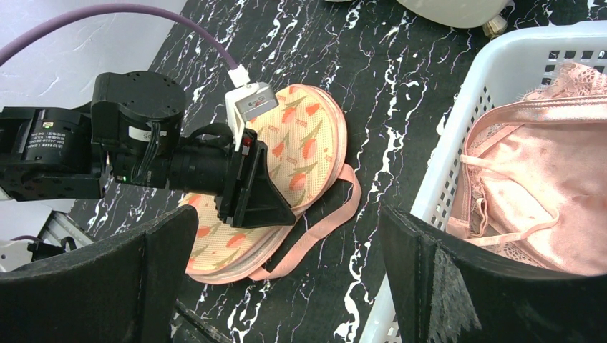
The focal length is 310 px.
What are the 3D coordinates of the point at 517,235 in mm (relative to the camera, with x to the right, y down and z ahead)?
(144, 41, 207)

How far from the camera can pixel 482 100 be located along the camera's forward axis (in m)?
0.27

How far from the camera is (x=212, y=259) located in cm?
40.7

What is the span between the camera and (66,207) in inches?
29.34

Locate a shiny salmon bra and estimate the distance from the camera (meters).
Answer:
[544, 179], 0.227 meters

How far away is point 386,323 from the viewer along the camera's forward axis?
0.23 metres

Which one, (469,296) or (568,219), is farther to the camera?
(568,219)

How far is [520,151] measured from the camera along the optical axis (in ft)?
0.78

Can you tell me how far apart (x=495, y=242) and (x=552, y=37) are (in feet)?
0.57

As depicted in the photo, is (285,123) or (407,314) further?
(285,123)

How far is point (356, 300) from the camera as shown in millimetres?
340

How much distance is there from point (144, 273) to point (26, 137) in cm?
24.9

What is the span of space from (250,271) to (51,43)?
0.69 meters

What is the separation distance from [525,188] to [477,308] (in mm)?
207

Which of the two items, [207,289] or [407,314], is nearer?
[407,314]

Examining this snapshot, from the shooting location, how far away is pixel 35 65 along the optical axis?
0.66 m

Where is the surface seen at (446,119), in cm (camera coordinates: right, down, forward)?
(17.0, -6.6, 36.9)

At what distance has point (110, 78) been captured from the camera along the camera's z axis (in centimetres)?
24.3
